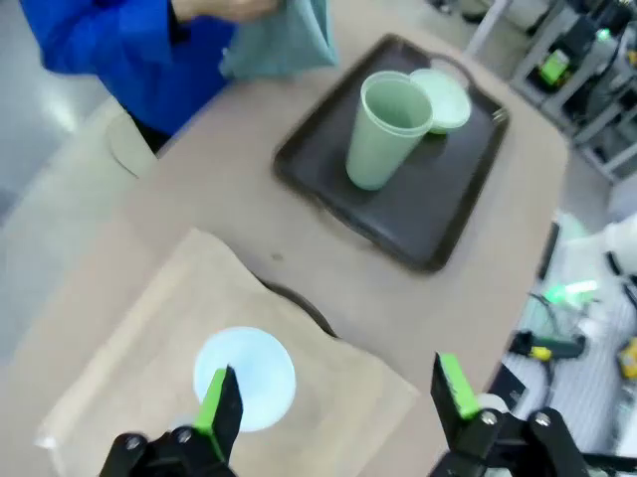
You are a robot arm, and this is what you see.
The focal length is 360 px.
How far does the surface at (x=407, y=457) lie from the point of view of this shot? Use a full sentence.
In this image, the depth of the surface at (x=407, y=457) is roughly 16.6 in.

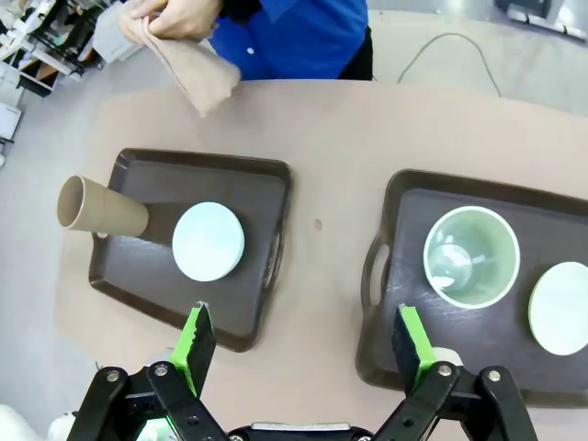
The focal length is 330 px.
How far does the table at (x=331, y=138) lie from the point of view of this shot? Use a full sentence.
In this image, the depth of the table at (x=331, y=138) is roughly 19.5 in.

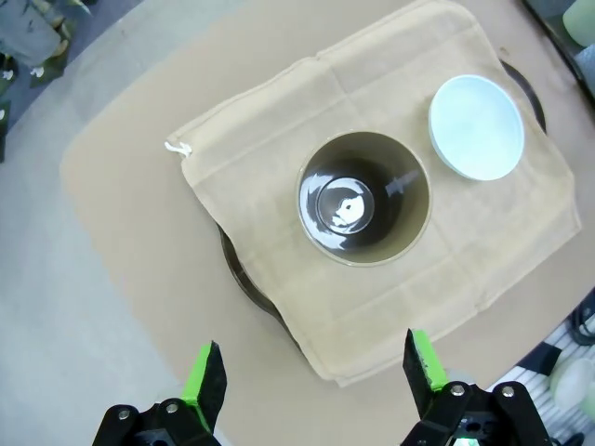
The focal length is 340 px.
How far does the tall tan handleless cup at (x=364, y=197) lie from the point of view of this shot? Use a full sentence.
In this image, the depth of the tall tan handleless cup at (x=364, y=197) is roughly 12.3 in.

